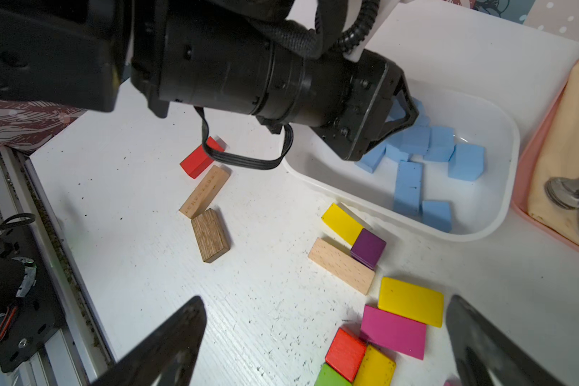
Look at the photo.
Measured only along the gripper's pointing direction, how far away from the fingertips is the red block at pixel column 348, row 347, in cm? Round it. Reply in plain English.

The gripper's remaining advance to be level with the red block at pixel column 348, row 347 is 7 centimeters.

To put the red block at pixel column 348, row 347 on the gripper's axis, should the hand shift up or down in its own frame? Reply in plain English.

In the tool frame, pointing straight at the red block at pixel column 348, row 347 requires the gripper to move down.

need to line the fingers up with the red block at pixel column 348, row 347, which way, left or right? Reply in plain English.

To grasp the red block at pixel column 348, row 347, the jaws have to slide right.

